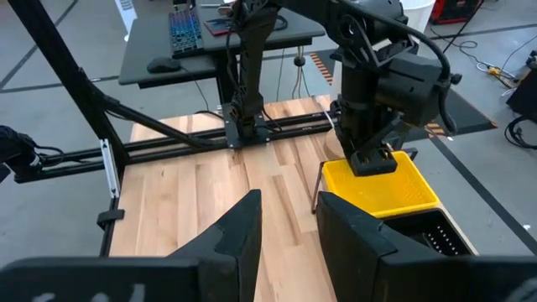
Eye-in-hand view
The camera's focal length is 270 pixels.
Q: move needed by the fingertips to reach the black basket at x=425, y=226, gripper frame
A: Right: 248 millimeters / down: 211 millimeters / forward: 275 millimeters.
